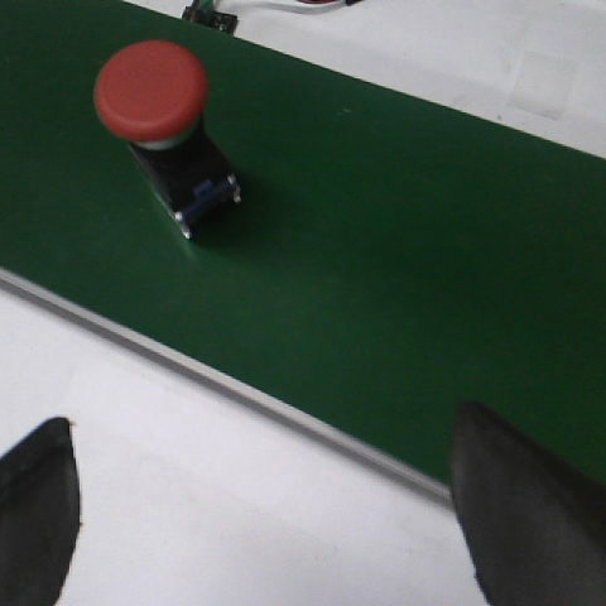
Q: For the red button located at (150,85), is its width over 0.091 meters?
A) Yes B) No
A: B) No
